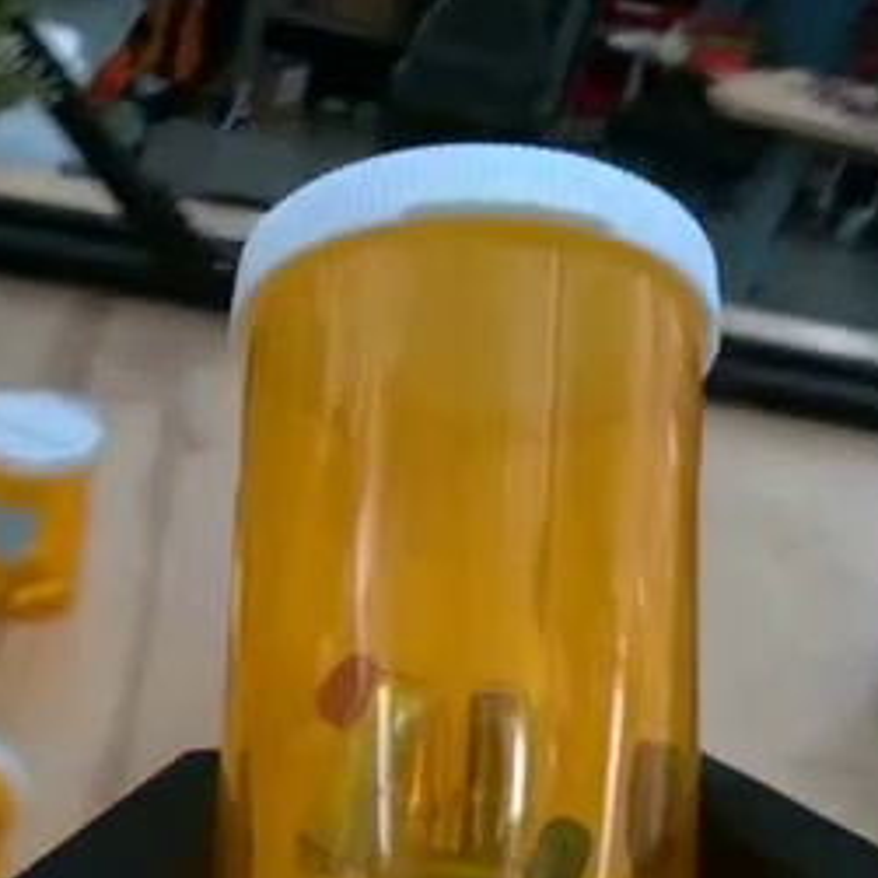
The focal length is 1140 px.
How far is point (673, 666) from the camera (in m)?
0.090
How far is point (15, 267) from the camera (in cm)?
61.4
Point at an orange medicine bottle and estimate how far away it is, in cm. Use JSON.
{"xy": [473, 316], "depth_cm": 8.8}
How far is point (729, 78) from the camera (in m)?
2.452
